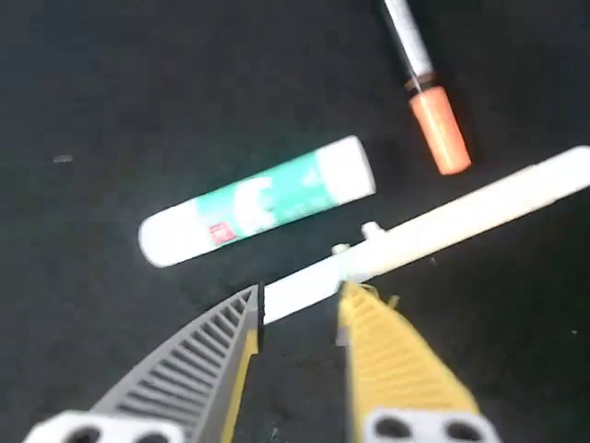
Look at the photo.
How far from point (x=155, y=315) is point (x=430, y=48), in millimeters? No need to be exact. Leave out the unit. 151
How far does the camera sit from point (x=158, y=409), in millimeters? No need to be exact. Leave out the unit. 84
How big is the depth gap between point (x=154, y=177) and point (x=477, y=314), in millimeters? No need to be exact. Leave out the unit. 24
